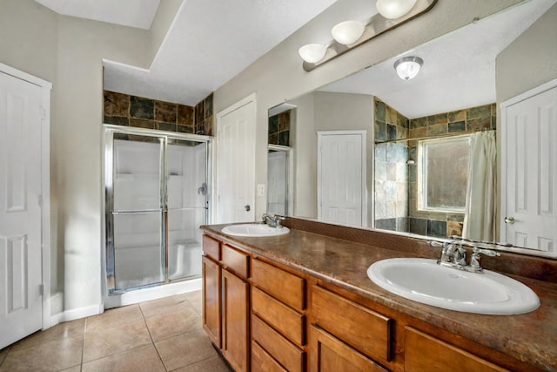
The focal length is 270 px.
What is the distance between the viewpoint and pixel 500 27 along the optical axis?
102cm

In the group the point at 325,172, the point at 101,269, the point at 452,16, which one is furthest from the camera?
the point at 101,269

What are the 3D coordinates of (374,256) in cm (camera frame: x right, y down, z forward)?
(43, 32, 120)

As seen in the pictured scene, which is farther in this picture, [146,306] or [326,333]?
[146,306]

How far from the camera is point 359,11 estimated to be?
151 cm

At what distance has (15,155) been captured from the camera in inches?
77.9

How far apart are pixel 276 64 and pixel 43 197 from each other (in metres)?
2.20

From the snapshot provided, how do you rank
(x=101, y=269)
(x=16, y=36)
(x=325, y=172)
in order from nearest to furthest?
1. (x=325, y=172)
2. (x=16, y=36)
3. (x=101, y=269)

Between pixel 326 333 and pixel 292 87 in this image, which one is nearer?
pixel 326 333

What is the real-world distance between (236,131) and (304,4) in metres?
1.36

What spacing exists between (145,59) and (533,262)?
327 centimetres

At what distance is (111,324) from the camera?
2.30m

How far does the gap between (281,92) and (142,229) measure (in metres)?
2.18

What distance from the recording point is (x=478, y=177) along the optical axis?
1.08 metres

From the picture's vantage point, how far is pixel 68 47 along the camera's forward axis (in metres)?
2.38

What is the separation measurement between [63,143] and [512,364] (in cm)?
307

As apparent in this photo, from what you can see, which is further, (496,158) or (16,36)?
(16,36)

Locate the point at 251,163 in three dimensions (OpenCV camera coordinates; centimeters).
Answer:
(-26, -21, 252)

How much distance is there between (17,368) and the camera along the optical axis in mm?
1729

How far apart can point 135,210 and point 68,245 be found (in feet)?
2.16

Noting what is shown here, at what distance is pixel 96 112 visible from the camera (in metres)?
2.50

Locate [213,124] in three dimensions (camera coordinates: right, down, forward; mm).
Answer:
(-797, -760, 3270)

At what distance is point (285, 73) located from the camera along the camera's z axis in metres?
2.10
